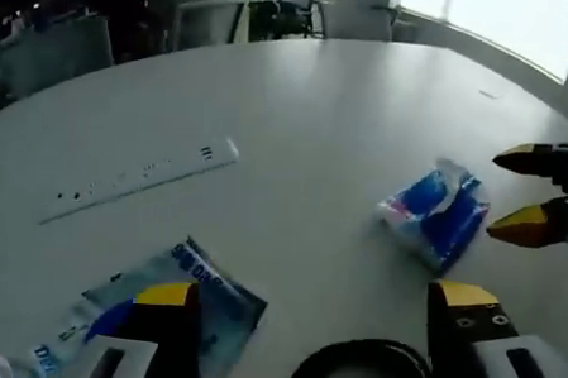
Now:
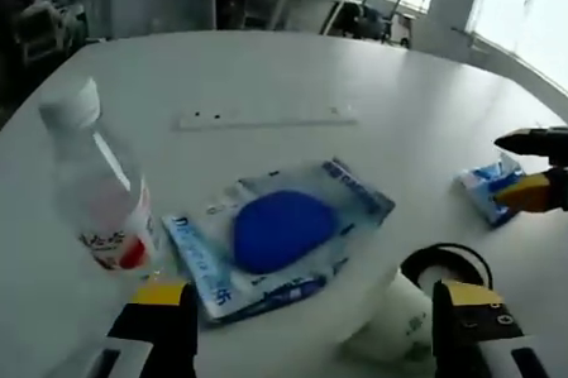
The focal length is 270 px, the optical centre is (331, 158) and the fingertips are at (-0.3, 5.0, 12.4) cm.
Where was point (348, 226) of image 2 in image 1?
[210, 339]
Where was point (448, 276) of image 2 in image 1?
out of view
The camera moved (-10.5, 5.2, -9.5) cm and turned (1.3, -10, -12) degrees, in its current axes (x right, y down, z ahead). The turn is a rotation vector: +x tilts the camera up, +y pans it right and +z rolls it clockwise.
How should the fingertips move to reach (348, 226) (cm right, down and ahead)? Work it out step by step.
In image 1: (210, 339)
Lens distortion: too large to triangulate
Estimated depth: about 26.1 cm
Right of the camera: about 1.7 cm
Down from the camera: about 6.8 cm
From the fingertips = (right, down, depth) - fingertips = (1.7, 6.8, 26.1) - (-0.3, 5.0, 12.4) = (2.0, 1.8, 13.7) cm
Is that point where the fingertips would close? no
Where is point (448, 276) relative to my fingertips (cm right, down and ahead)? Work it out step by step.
In image 1: out of view, so can't triangulate
Estimated depth: about 23.8 cm
Right of the camera: about 12.0 cm
Down from the camera: about 12.1 cm
From the fingertips = (right, down, depth) - fingertips = (12.0, 12.1, 23.8) - (-0.3, 5.0, 12.4) = (12.3, 7.1, 11.4) cm
Is that point where the fingertips would close? no
